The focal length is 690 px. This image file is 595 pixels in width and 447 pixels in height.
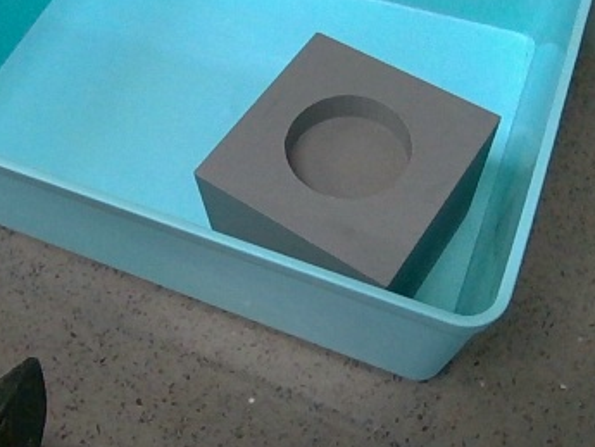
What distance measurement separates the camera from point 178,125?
0.385 meters

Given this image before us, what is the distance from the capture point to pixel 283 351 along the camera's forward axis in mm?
322

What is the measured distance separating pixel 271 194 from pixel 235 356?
0.303ft

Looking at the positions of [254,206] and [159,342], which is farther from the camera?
[159,342]

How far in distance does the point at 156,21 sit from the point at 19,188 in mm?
188

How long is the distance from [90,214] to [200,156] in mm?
111

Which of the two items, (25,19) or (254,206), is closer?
(254,206)

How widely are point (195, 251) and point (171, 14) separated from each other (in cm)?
22.6

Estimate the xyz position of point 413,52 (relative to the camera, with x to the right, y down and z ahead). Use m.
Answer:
(0.067, -0.100, 0.407)

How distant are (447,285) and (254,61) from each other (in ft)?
0.579

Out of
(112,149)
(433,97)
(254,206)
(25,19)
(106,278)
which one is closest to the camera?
(254,206)

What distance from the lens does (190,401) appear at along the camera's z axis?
0.312m

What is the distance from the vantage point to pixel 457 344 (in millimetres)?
247

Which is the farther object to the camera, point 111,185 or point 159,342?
point 111,185

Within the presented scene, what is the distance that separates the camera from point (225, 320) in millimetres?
330

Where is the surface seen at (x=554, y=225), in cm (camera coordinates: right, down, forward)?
(12.8, 0.1, 35.0)

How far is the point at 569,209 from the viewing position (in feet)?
1.163

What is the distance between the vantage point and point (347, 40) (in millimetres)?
414

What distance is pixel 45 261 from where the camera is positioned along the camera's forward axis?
1.145ft

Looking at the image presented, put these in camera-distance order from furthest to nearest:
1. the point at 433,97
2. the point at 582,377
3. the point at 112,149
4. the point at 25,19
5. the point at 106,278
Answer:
the point at 25,19 → the point at 112,149 → the point at 106,278 → the point at 582,377 → the point at 433,97

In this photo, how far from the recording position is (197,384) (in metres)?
0.315

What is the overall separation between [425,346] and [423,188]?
0.060 m

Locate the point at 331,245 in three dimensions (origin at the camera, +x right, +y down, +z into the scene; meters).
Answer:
(0.012, 0.008, 0.256)
